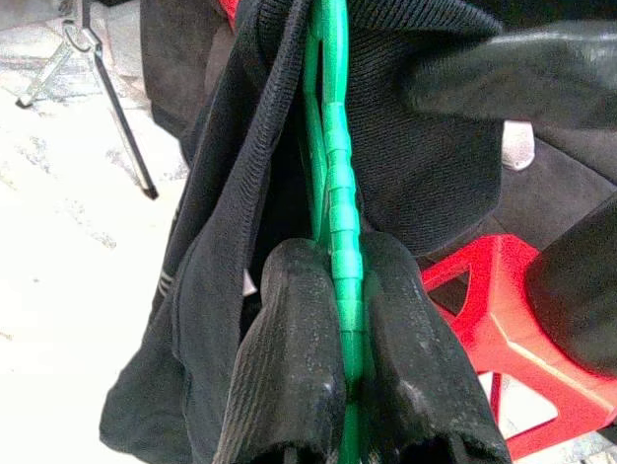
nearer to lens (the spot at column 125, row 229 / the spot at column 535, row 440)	The spot at column 535, row 440.
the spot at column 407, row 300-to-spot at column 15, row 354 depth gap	64.9 centimetres.
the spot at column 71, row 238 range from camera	87.0 centimetres.
